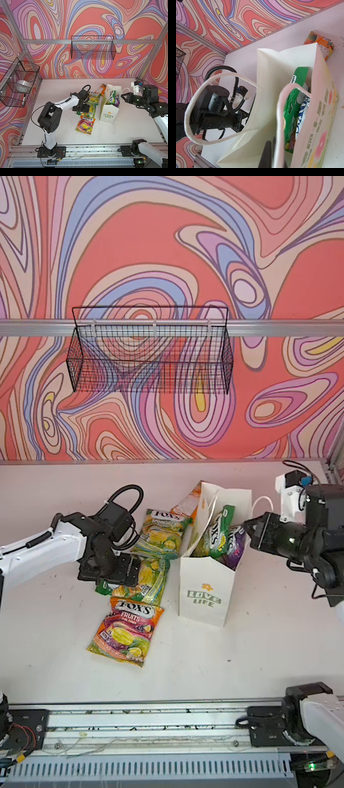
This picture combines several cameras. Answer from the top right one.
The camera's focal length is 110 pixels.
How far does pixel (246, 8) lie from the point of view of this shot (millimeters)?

~560 mm.

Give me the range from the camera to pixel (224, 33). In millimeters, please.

~766 mm.

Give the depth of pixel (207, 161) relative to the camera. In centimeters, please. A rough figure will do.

~67 cm.

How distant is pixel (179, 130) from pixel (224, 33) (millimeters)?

~651 mm.

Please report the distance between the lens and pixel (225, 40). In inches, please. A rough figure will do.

~32 in.

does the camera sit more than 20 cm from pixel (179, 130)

Yep.

